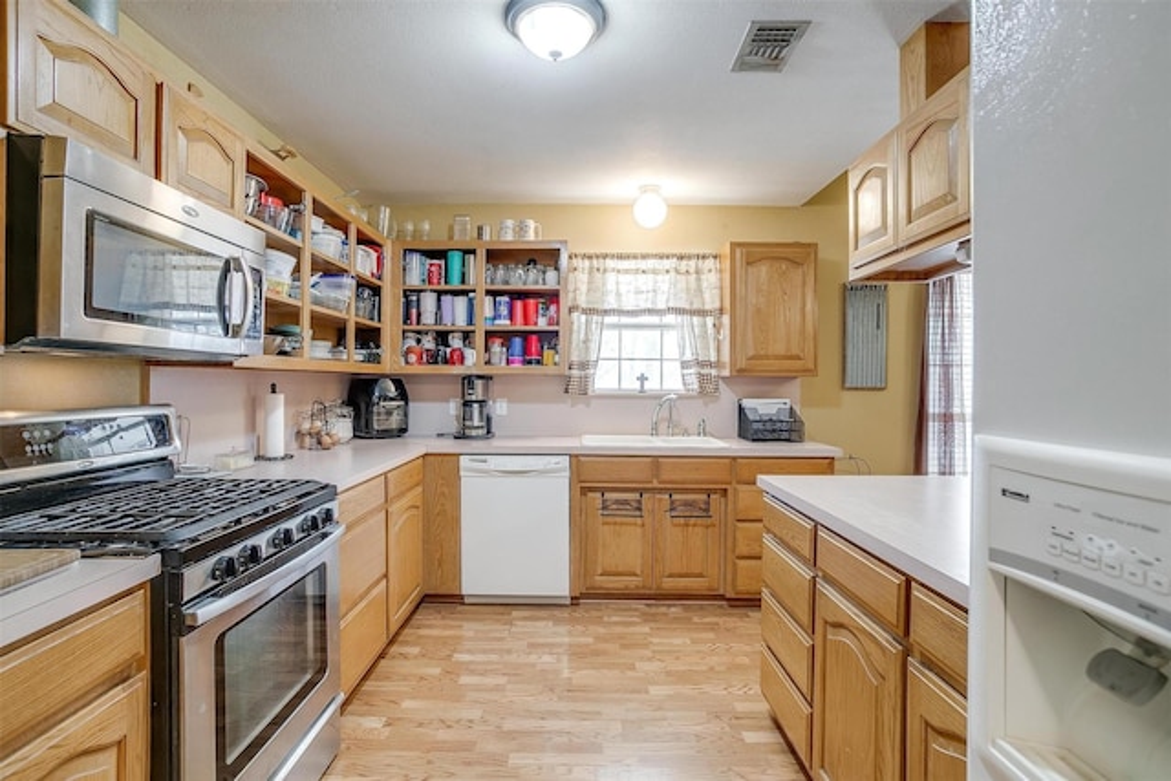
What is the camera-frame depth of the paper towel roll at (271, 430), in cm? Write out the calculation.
Opposite edges: (273, 392), (273, 459)
True size parallel to the image plane ~ 28.9 cm
Size in pixels = 459 - 392 = 67 px
Focal length ~ 550 px
Depth = focal length * true size / size in pixels = 550 * 28.9 / 67 = 237.2 cm
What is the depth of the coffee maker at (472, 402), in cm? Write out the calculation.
Opposite edges: (474, 374), (474, 438)
True size parallel to the image plane ~ 40.3 cm
Size in pixels = 438 - 374 = 64 px
Depth = focal length * true size / size in pixels = 550 * 40.3 / 64 = 346.3 cm
